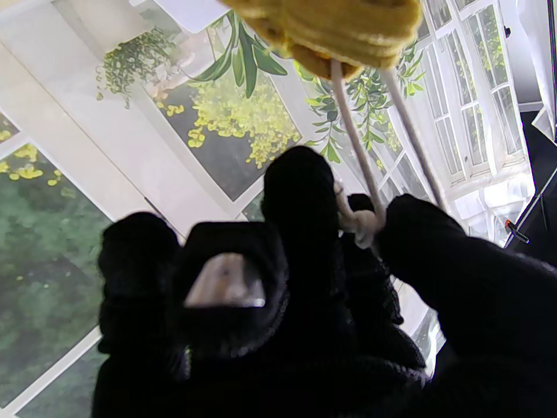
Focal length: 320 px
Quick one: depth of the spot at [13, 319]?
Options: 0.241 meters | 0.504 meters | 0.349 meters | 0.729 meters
0.349 meters
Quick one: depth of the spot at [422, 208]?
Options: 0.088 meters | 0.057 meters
0.088 meters
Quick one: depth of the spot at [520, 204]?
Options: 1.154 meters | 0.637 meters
1.154 meters
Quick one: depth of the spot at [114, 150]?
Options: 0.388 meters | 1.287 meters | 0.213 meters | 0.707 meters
0.388 meters
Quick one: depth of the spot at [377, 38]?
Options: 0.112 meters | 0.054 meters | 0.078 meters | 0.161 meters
0.078 meters
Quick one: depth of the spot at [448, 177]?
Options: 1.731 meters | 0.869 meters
0.869 meters
